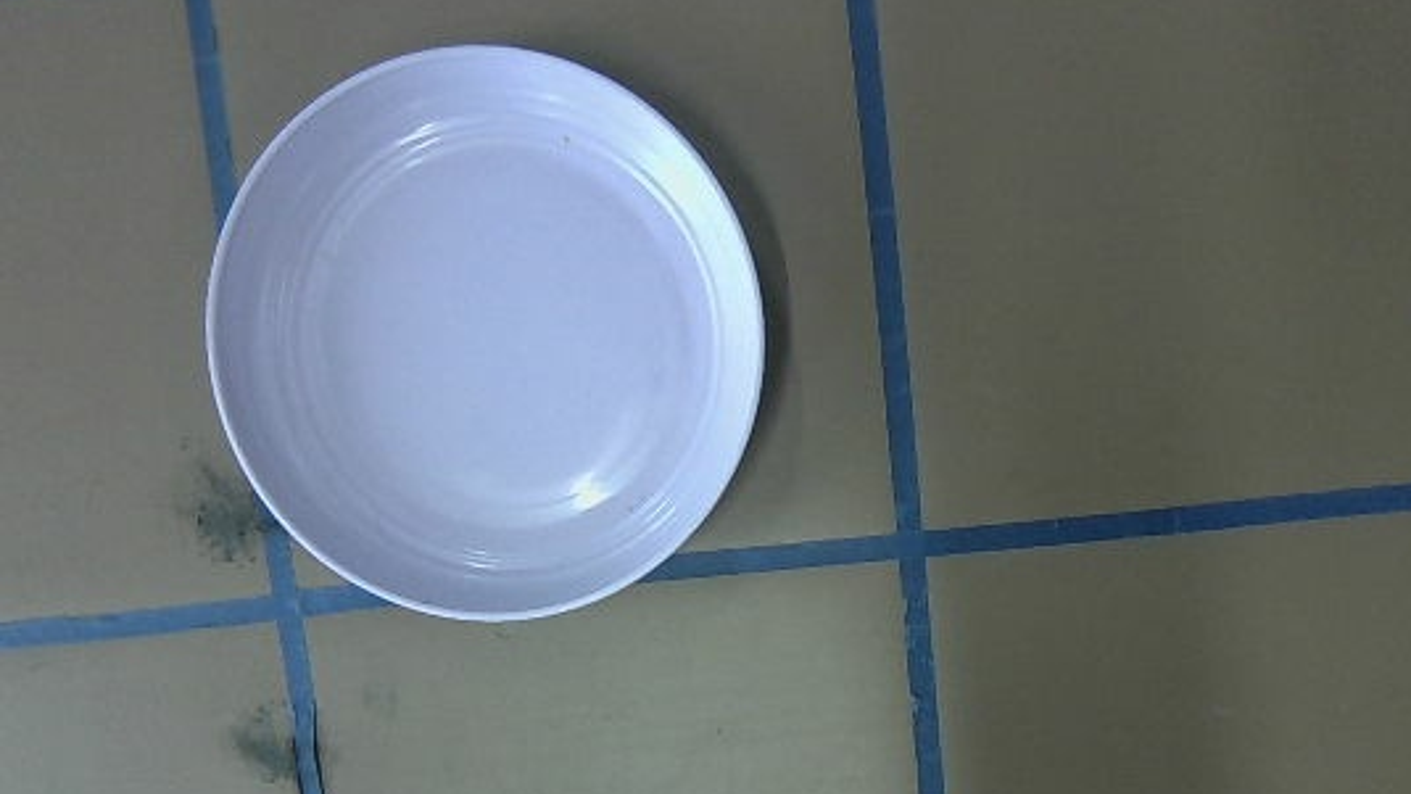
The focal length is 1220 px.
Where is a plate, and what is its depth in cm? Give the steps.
Location: (483, 302)
Opposite edges: (483, 48), (483, 618)
Size in pixels = 618 - 48 = 570 px
True size ≈ 19.9 cm
Distance from the camera = focal length × true size / size in pixels = 1220 × 19.9 / 570 = 42.6 cm
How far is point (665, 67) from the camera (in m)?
0.44
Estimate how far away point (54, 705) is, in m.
0.48
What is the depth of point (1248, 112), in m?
0.44
